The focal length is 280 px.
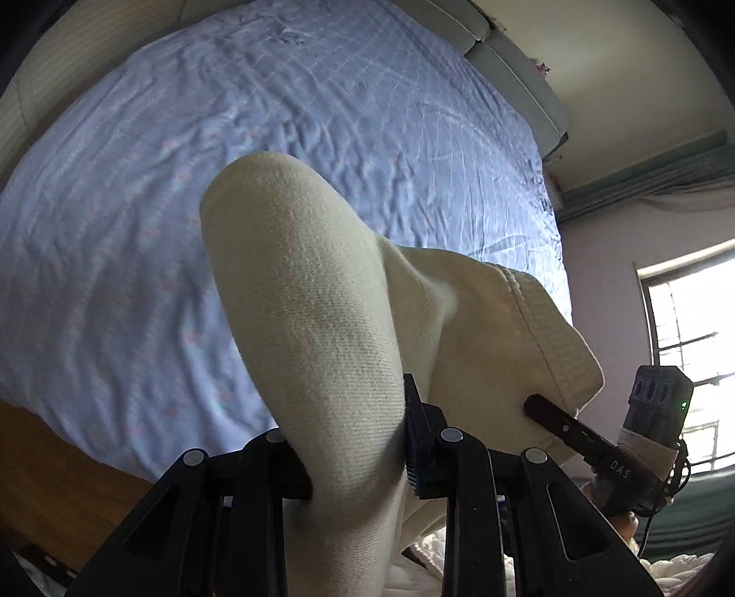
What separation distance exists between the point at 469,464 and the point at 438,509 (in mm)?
121

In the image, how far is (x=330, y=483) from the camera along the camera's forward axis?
0.066 m

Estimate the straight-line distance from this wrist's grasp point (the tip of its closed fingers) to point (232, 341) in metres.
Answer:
0.211

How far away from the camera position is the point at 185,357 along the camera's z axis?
0.835ft

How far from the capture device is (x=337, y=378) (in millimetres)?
73

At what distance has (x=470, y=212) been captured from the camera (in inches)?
23.32

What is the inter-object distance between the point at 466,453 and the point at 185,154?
40.4 cm

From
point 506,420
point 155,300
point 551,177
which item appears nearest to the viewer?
point 506,420

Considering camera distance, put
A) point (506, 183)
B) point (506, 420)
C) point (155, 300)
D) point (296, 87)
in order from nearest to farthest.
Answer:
point (506, 420) < point (155, 300) < point (296, 87) < point (506, 183)

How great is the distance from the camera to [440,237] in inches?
19.92

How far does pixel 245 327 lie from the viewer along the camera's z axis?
0.073 m

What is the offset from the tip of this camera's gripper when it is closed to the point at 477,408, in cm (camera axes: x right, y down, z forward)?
(7.2, 2.7, 3.0)

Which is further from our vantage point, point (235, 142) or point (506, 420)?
point (235, 142)

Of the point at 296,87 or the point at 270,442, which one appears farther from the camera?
the point at 296,87

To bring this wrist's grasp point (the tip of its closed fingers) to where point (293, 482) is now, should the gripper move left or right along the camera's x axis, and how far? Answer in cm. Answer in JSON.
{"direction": "left", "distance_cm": 1.9}

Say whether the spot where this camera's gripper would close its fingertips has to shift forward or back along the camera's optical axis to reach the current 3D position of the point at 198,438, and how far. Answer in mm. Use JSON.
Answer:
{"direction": "forward", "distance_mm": 118}

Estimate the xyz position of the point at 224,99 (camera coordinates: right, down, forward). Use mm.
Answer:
(-208, -318, 303)

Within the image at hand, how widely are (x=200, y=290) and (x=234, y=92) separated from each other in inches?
12.79

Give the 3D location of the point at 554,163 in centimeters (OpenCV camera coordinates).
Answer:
(173.0, -132.1, 186.8)

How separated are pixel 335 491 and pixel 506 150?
1.230 meters

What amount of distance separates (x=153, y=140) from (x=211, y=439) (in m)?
0.380

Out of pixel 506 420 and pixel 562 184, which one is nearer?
pixel 506 420

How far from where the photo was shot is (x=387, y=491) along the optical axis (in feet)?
0.242

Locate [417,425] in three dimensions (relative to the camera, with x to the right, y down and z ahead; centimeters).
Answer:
(1.7, 3.6, 8.2)

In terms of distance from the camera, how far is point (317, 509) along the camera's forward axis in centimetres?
6.6

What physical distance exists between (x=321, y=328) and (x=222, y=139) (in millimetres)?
376

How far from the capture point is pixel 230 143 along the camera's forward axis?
1.012ft
